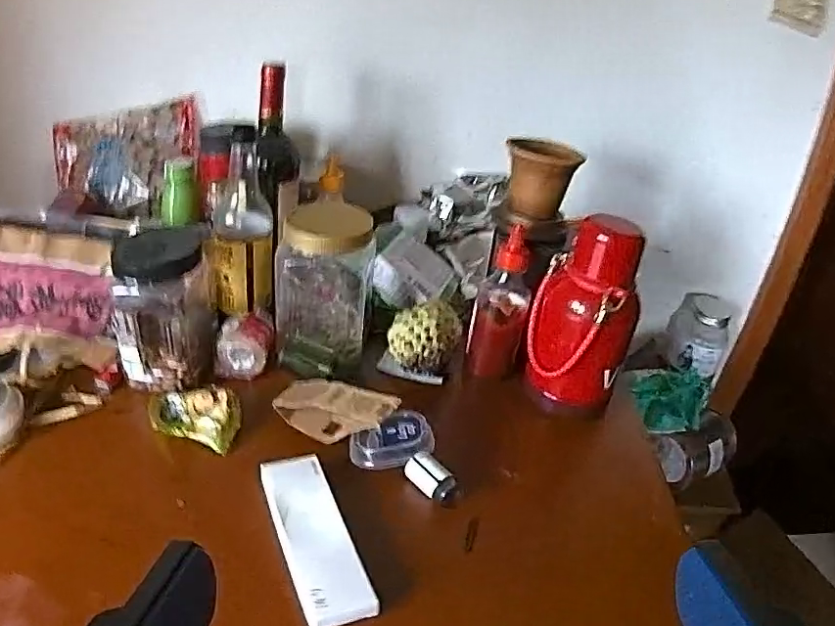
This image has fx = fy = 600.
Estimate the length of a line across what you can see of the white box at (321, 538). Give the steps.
Actual size ≈ 5.3 cm
Opposite edges: (282, 553), (347, 529)
Size in the image = √((347 − 282)² + (553 − 529)²) = 69 px
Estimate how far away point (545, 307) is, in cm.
58.0
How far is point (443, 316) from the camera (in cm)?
62.4
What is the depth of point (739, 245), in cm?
87.7
